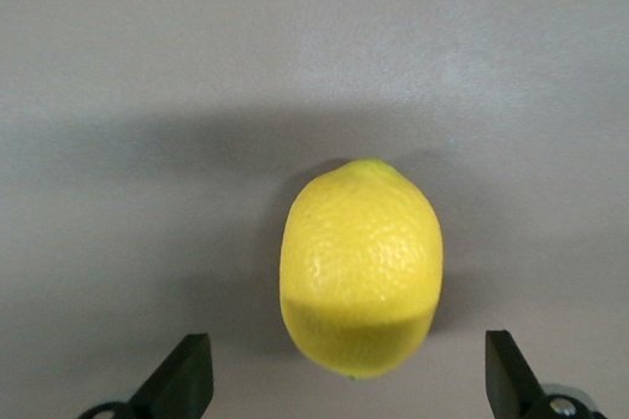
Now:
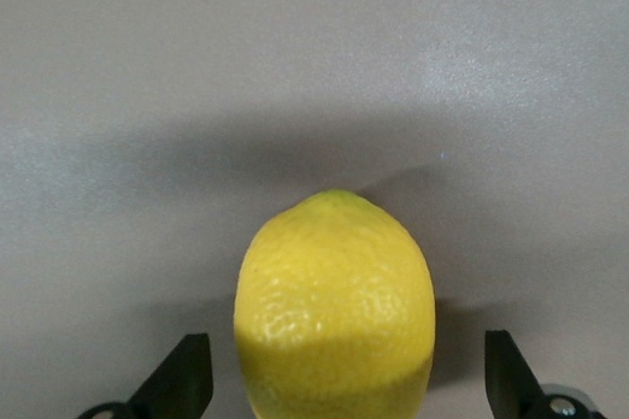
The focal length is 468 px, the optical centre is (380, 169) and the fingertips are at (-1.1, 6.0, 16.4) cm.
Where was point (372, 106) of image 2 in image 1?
[397, 94]
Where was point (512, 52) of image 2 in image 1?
[517, 61]
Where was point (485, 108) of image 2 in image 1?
[490, 105]
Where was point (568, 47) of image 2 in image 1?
[561, 62]
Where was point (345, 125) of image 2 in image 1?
[373, 108]
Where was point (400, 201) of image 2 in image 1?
[414, 175]
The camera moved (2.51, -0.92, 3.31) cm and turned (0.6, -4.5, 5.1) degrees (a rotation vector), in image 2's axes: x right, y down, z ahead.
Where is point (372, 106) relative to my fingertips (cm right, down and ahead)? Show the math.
In image 1: (397, 94)
Lens distortion: small
Without the rotation = (397, 94) rotated by (-0.6, 4.5, -5.1) degrees = (427, 96)
Parallax in x = 427 - 372 = 55 px
Pixels from centre = 427 - 380 = 47 px
Depth = (focal length * move right - pixels from centre * move ahead) / parallax = (468 * 2.51 - 47 * 3.31) / 55 = (1174.68 - 155.57) / 55 = 1019.11 / 55 = 18.5 cm
Right of the camera = (x - centre x) * depth / focal length = (372 - 380) * 18.5 / 468 = -0.3 cm
Down from the camera = (y - centre y) * depth / focal length = (106 - 169) * 18.5 / 468 = -2.5 cm
Offset = (right, down, depth) - fingertips = (-0.3, -2.5, 18.5) - (-1.1, 6.0, 16.4) = (0.8, -8.5, 2.1) cm
Is that point where the fingertips would close? no
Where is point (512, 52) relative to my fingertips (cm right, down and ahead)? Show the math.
In image 1: (517, 61)
Lens distortion: small
Without the rotation = (517, 61) rotated by (-0.6, 4.5, -5.1) degrees = (547, 50)
Parallax in x = 547 - 512 = 35 px
Pixels from centre = 547 - 380 = 167 px
Depth = (focal length * move right - pixels from centre * move ahead) / parallax = (468 * 2.51 - 167 * 3.31) / 35 = (1174.68 - 552.77) / 35 = 621.91 / 35 = 17.8 cm
Right of the camera = (x - centre x) * depth / focal length = (512 - 380) * 17.8 / 468 = 5.0 cm
Down from the camera = (y - centre y) * depth / focal length = (52 - 169) * 17.8 / 468 = -4.5 cm
Offset = (right, down, depth) - fingertips = (5.0, -4.5, 17.8) - (-1.1, 6.0, 16.4) = (6.1, -10.5, 1.4) cm
Is that point where the fingertips would close? no
